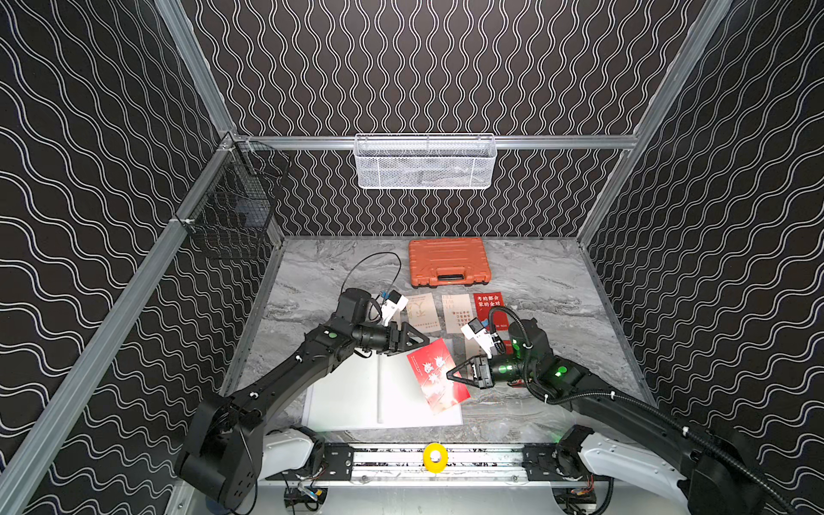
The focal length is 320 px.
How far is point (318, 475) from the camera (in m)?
0.733
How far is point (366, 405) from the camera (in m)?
0.875
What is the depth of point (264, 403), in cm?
45.5
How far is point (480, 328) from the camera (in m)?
0.705
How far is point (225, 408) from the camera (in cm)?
44.7
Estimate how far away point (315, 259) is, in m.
1.170
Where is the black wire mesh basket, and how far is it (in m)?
(231, 216), 0.958 m
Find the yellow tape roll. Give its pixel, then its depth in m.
(432, 467), 0.750 m
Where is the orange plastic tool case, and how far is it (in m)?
(440, 263), 1.104 m
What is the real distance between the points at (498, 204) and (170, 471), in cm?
119.0
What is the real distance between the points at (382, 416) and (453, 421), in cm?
18.4
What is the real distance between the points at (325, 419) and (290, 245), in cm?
65.9
